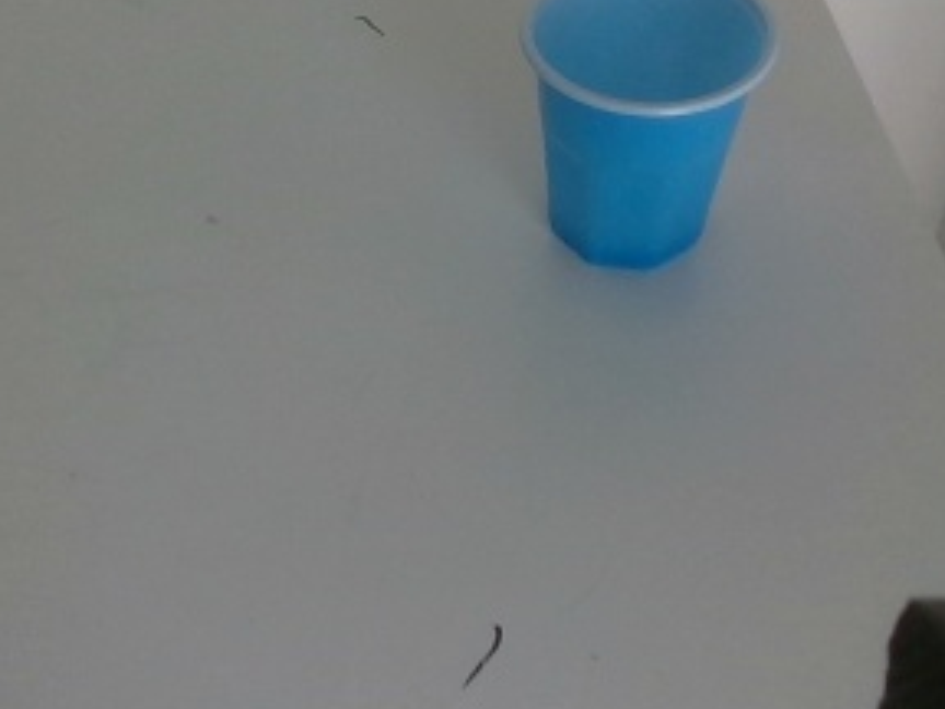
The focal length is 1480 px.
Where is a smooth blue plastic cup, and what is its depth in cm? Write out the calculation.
Location: (651, 41)
Edge pixels: (532, 65), (725, 147)
Size in the image = √((725 − 532)² + (147 − 65)²) = 210 px
Physical size ≈ 6.0 cm
Depth = focal length × physical size ÷ size in the image = 1480 × 6.0 ÷ 210 = 42.3 cm
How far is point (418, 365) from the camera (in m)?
0.452
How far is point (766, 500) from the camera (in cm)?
41.3
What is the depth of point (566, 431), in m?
0.433
